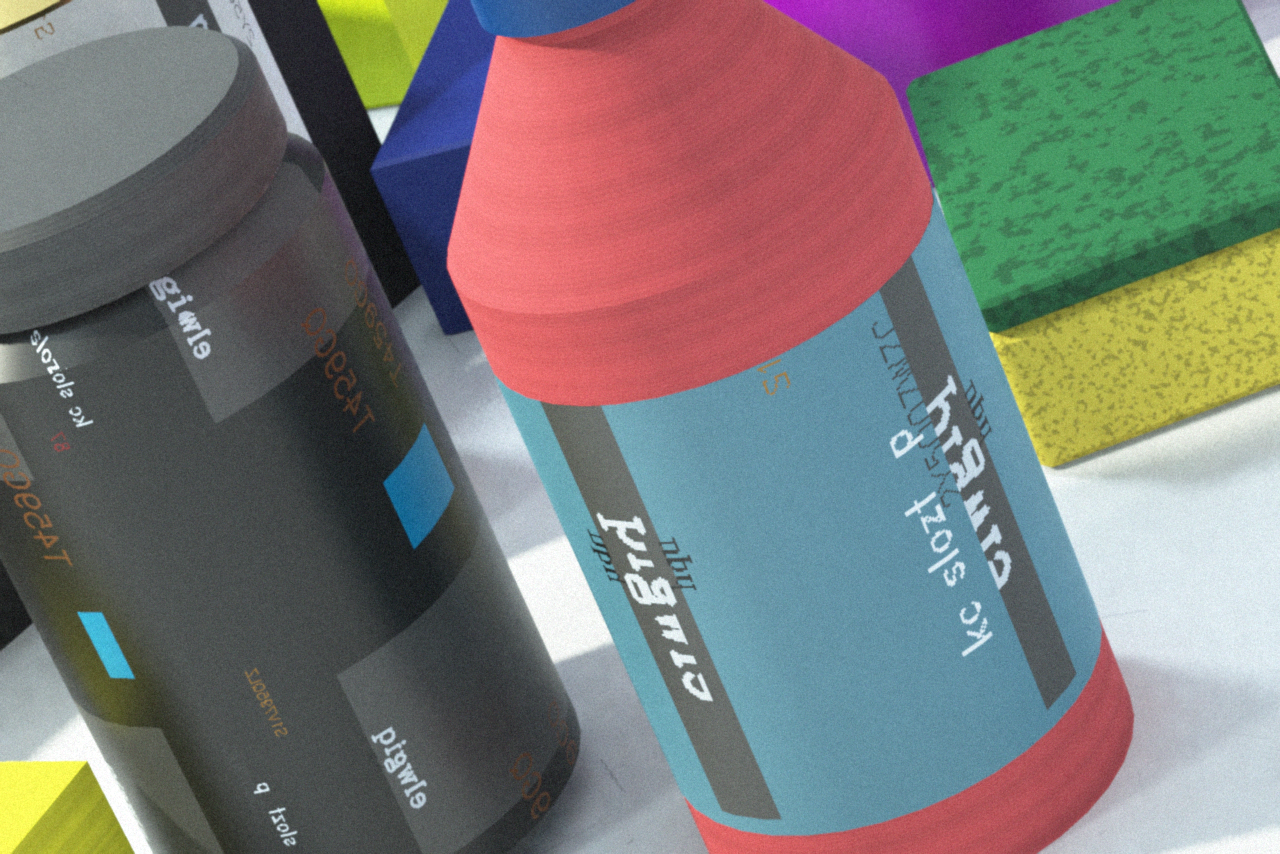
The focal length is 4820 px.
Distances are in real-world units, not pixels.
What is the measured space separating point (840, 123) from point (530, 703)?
0.119 metres

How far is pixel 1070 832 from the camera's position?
66.2 cm

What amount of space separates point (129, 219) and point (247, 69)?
0.107 feet

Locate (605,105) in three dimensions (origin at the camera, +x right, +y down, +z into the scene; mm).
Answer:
(-4, -41, 616)

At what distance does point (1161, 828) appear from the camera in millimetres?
654

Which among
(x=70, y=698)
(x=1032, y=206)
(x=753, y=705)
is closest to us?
(x=753, y=705)

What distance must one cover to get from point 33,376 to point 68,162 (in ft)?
0.099

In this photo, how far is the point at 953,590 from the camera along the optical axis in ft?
2.106

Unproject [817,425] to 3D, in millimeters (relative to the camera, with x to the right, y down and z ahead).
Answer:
(23, 0, 625)

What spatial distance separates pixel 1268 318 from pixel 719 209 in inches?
5.88

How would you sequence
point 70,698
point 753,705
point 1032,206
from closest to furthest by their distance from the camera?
point 753,705
point 1032,206
point 70,698

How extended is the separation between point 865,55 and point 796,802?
21.3cm

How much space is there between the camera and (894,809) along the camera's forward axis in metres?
0.652

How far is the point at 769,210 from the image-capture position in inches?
24.21

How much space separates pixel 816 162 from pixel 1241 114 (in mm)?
152

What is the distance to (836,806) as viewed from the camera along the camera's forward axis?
652 millimetres

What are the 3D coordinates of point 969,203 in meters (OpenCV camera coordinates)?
(0.052, -0.035, 0.761)

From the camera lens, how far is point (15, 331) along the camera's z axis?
2.148ft

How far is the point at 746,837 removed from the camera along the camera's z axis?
66.4 centimetres

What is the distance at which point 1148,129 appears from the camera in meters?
0.760

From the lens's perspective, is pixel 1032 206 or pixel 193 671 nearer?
pixel 193 671
